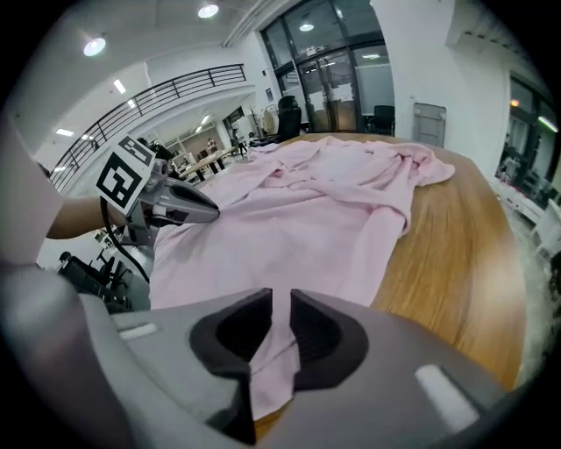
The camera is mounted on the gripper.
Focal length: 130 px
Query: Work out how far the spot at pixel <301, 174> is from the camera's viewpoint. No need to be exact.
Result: The camera is 281 mm from the spot at pixel <301, 174>.
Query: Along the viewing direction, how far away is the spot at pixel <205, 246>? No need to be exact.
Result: Somewhere near 204 mm.
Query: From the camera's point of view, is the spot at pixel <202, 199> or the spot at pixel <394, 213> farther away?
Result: Probably the spot at pixel <202, 199>.
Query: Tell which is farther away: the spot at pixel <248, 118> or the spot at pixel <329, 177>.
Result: The spot at pixel <248, 118> is the farther one.
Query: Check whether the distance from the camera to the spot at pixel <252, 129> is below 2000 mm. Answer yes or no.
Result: No.
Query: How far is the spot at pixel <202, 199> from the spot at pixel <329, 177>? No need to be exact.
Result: Just about 252 mm.
